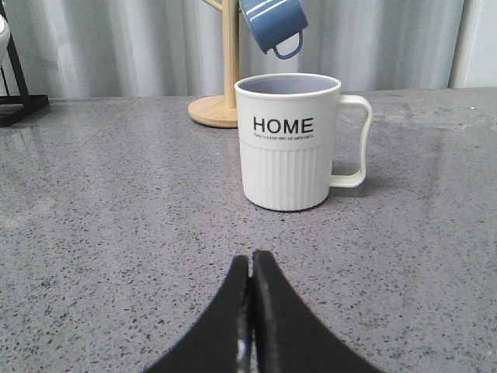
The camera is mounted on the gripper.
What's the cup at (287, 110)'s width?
approximately 10.0 centimeters

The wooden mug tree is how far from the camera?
approximately 53.9 centimeters

